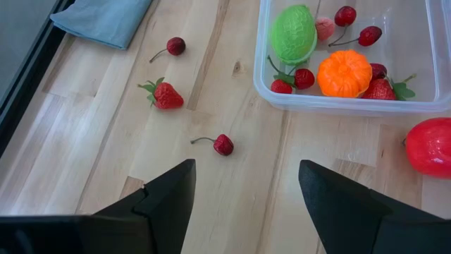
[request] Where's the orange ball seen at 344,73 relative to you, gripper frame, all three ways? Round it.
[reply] right 11 cm, up 3 cm, forward 14 cm
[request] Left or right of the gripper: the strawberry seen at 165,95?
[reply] left
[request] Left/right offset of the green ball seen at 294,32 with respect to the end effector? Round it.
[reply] right 6 cm
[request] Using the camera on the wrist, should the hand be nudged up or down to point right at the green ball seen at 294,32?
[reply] up
